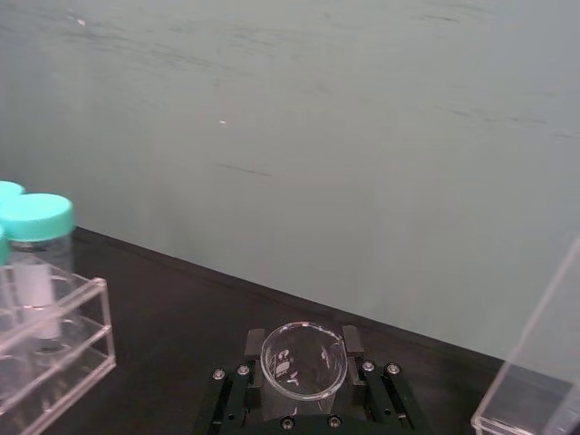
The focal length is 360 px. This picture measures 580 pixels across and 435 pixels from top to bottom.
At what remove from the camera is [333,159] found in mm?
660

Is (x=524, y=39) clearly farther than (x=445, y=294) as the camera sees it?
No

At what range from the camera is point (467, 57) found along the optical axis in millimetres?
525

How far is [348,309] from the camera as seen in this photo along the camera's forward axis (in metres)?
0.812

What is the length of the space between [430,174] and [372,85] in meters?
0.182

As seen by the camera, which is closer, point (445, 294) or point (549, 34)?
point (549, 34)

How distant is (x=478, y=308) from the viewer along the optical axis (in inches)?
27.74

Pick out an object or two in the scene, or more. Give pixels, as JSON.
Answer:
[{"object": "beaker", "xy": [304, 360]}]

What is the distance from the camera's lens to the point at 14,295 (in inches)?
7.25

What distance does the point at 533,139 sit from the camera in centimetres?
54.2

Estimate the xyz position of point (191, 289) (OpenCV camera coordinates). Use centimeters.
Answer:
(-9.5, 7.0, 34.9)

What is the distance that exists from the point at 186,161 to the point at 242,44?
26.6 centimetres

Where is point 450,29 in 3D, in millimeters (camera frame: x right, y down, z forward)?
(238, -277, 518)

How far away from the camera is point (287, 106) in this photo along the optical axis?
2.114ft

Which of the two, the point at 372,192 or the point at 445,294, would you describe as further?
the point at 445,294

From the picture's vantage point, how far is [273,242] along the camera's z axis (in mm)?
782

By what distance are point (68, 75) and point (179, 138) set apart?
284mm

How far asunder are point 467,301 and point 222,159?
0.568 m
